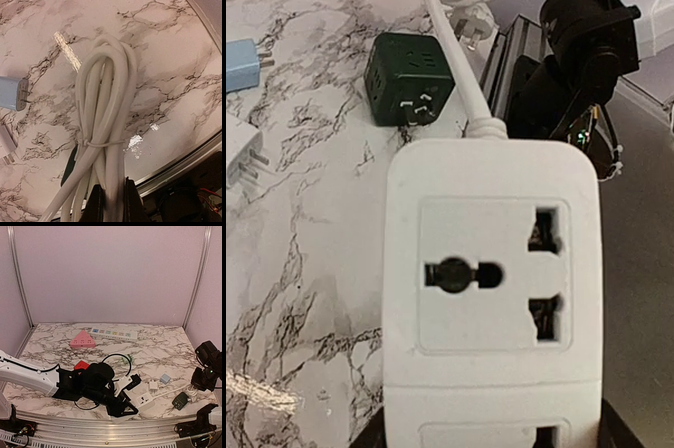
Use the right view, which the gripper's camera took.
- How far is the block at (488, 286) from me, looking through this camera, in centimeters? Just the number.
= 7.9
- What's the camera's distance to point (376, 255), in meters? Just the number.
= 0.248
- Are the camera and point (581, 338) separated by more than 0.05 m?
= yes
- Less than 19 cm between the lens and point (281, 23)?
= no
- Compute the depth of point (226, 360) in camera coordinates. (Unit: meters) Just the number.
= 0.182
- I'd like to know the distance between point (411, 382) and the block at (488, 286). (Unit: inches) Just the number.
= 1.0
